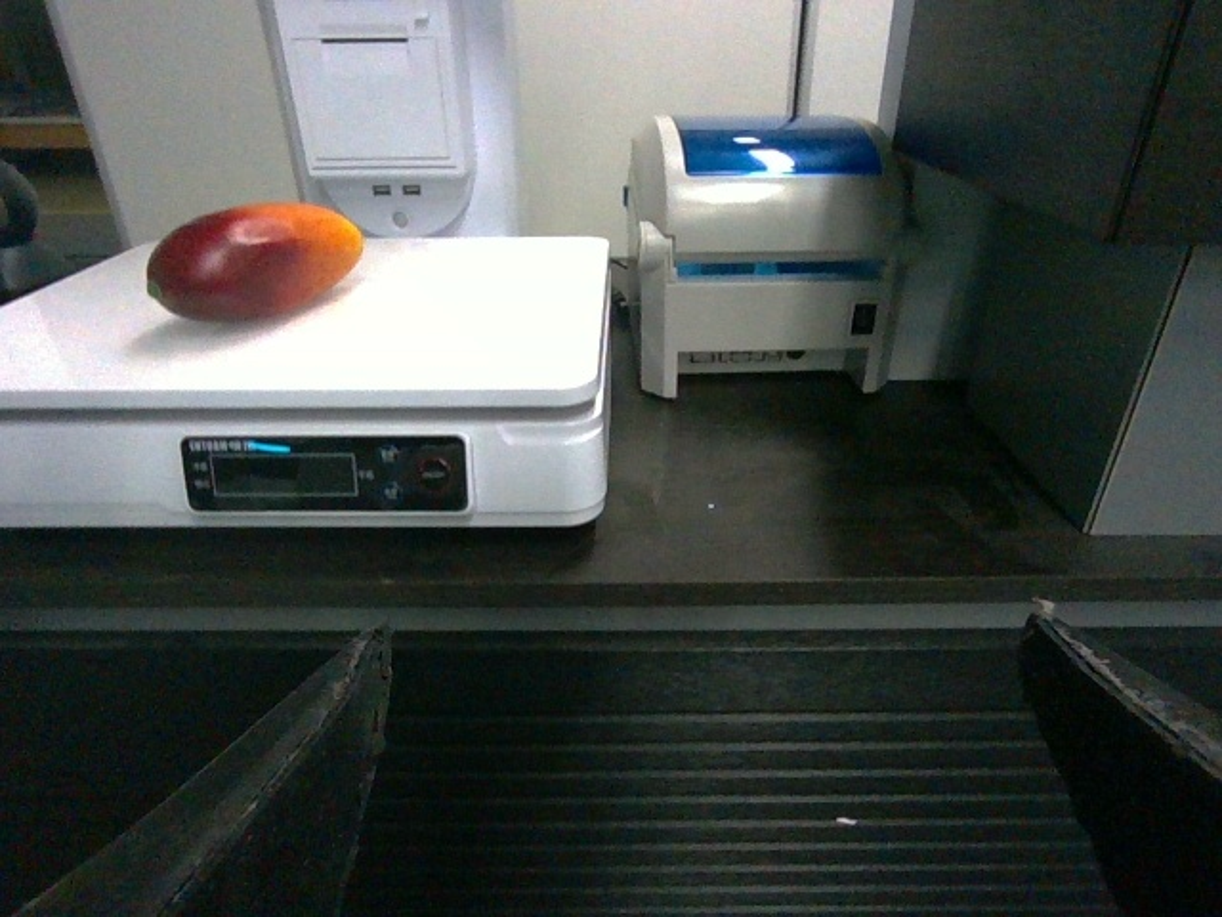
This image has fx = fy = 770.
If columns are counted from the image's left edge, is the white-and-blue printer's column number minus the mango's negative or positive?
positive

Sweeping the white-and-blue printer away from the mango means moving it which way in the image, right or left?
right

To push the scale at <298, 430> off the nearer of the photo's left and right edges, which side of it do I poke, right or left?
right

